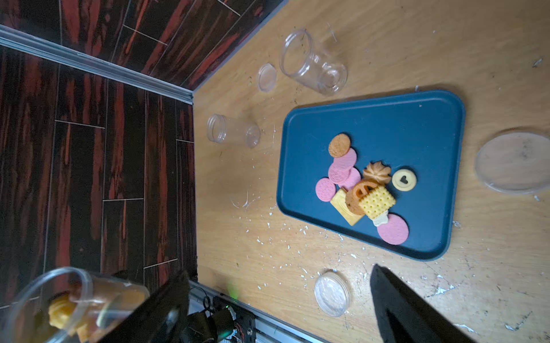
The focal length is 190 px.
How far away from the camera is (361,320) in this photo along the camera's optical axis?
32.4 cm

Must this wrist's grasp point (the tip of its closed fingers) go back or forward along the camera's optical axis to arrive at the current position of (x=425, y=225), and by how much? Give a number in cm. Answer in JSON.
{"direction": "forward", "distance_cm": 17.3}

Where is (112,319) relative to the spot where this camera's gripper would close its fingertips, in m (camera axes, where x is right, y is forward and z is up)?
(-0.200, 0.136, -0.118)

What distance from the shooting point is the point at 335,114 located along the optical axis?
0.368m

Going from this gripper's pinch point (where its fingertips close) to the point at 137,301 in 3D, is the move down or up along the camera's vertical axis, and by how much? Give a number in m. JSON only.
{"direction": "down", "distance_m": 0.121}

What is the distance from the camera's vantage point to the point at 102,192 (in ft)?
2.060

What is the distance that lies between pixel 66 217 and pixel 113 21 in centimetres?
53.5

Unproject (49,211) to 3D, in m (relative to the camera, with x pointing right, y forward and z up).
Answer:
(-0.648, 0.543, -0.109)

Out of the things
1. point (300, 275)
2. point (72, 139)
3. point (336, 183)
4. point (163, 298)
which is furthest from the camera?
point (72, 139)

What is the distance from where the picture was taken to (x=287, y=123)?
44.5 centimetres

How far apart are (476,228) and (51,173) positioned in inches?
37.77

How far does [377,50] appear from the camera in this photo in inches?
12.73

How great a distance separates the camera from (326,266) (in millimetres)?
372

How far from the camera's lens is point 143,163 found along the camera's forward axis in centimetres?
72.1

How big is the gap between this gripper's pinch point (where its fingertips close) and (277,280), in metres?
0.406

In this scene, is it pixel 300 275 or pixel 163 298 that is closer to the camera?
pixel 163 298

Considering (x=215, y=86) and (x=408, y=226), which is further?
(x=215, y=86)

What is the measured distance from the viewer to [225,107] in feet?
2.098

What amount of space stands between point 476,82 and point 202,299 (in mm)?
840

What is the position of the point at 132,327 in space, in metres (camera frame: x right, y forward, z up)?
(-0.049, 0.064, -0.049)

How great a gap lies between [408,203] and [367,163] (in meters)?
0.082

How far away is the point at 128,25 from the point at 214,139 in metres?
0.410

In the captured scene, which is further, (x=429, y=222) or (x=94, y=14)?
(x=94, y=14)

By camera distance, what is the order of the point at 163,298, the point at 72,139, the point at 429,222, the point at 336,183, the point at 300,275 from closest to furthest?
1. the point at 163,298
2. the point at 429,222
3. the point at 336,183
4. the point at 300,275
5. the point at 72,139

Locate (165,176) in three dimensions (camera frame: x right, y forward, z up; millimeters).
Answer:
(-452, 767, -24)

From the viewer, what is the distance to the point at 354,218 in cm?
32.8

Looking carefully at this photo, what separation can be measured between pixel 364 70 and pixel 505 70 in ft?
0.558
